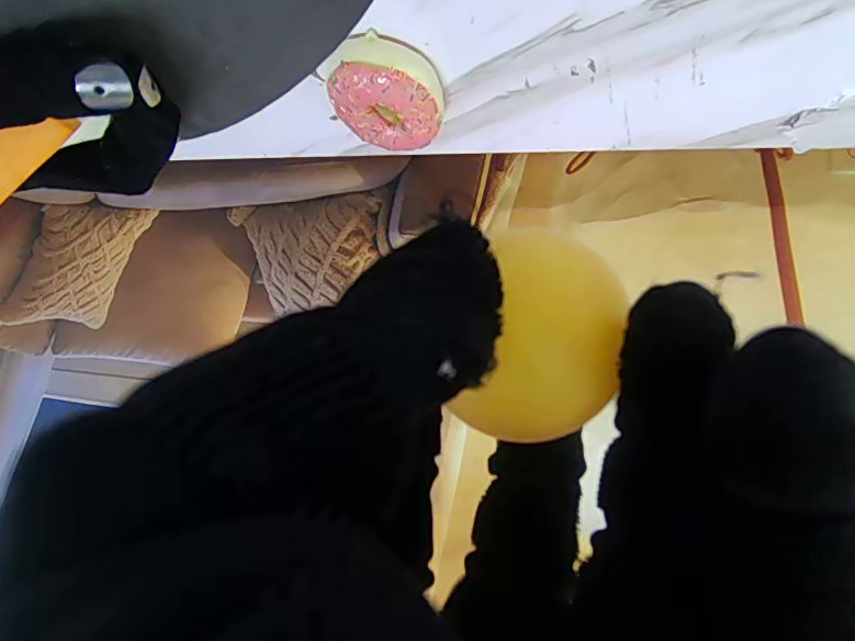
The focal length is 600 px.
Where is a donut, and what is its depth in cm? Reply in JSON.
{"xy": [380, 83], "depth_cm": 39.6}
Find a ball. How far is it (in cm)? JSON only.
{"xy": [546, 388], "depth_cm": 11.6}
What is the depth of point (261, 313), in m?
0.679
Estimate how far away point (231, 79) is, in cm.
22.8
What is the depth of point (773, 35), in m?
0.347
